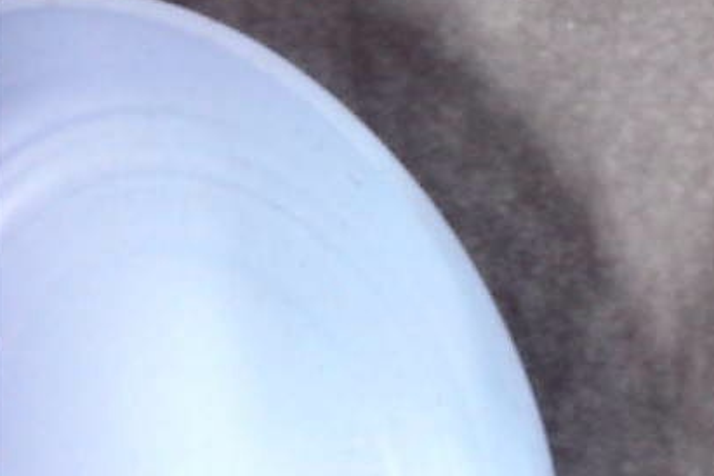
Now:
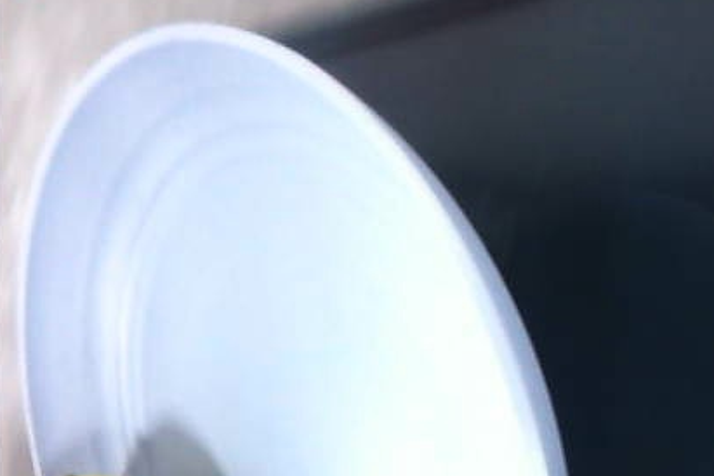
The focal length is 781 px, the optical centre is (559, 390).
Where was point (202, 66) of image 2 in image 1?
out of view
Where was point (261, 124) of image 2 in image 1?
out of view
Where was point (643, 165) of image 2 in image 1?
out of view
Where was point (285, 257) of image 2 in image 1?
out of view
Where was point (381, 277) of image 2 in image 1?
out of view
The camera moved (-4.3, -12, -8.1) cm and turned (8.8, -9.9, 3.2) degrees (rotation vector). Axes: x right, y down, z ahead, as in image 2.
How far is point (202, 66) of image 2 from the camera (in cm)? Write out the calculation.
Same point in image 1: out of view, so can't triangulate
Estimated depth: about 15.5 cm
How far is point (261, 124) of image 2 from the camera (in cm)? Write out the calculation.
Same point in image 1: out of view, so can't triangulate
Estimated depth: about 15.9 cm
